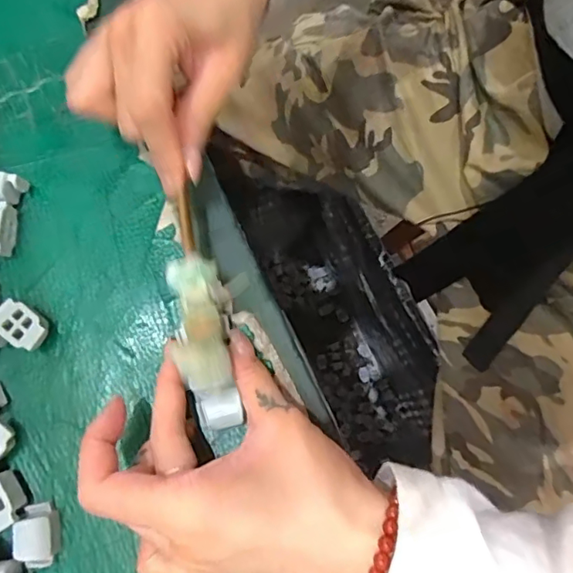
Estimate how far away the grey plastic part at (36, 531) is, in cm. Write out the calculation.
Edge pixels: (36, 504), (36, 569)
True size ≈ 3.0 cm
Size in the image = 569 - 504 = 65 px
Focal length ≈ 540 px
Distance from the camera = focal length * true size / size in the image = 540 * 3.0 / 65 = 24.9 cm
